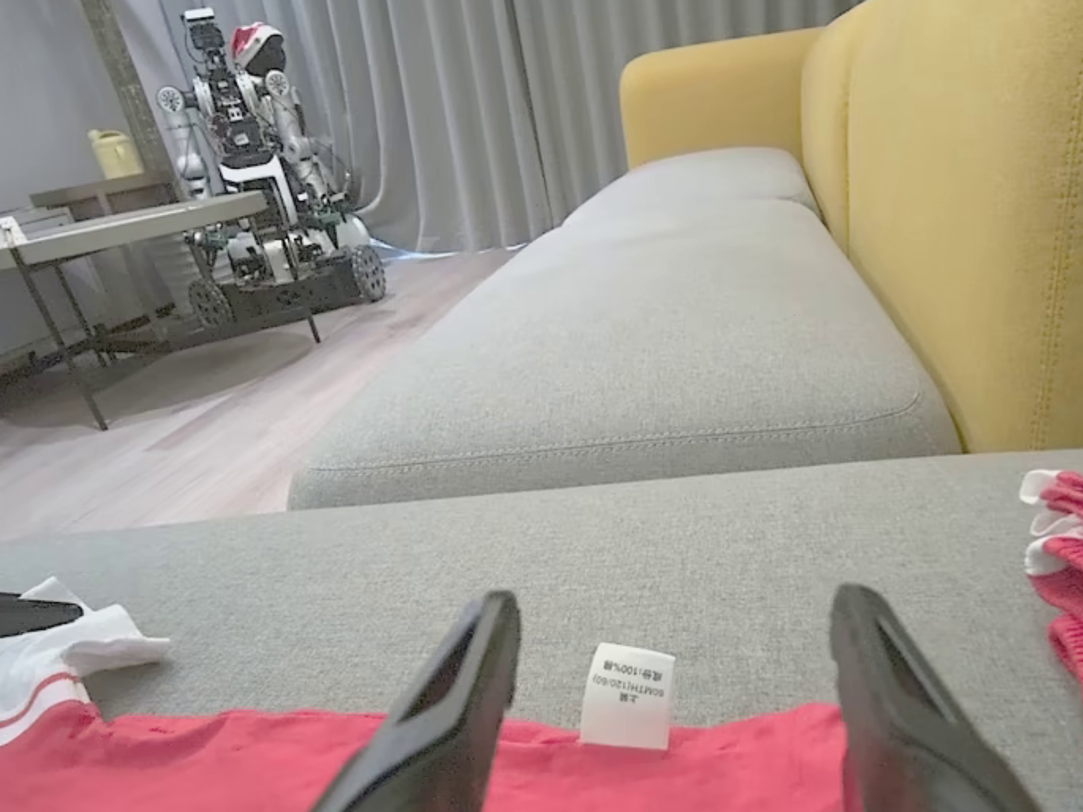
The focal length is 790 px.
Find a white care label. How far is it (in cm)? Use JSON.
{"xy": [630, 684], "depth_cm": 22.9}
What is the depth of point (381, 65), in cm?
344.4
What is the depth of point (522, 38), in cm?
332.1
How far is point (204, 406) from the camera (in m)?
2.034
